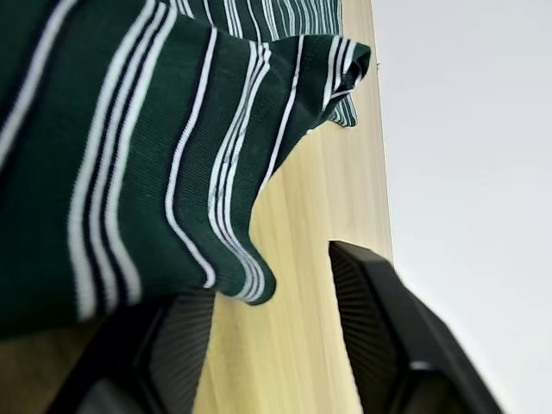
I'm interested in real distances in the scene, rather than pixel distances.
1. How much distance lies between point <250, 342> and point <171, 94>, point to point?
The straight-line distance between point <250, 342> and point <171, 94> is 11.7 cm.
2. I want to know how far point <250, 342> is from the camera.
The camera's distance to point <250, 342> comes out to 13.5 cm.
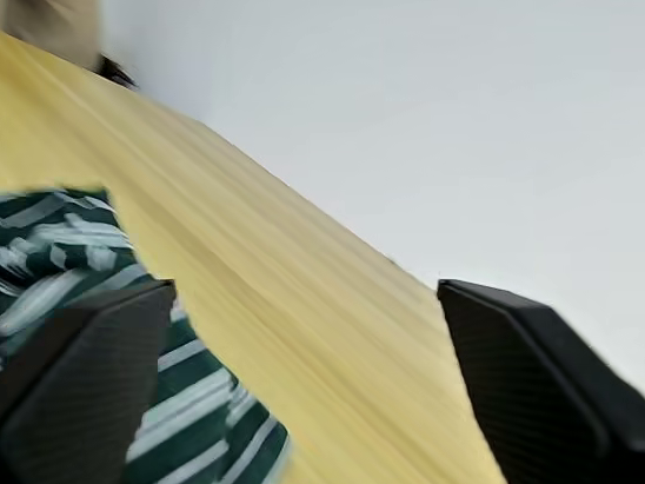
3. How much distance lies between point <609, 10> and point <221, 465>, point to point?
The straight-line distance between point <609, 10> and point <221, 465> is 76.7 cm.
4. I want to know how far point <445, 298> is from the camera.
The camera's distance to point <445, 298> comes out to 9.7 cm.
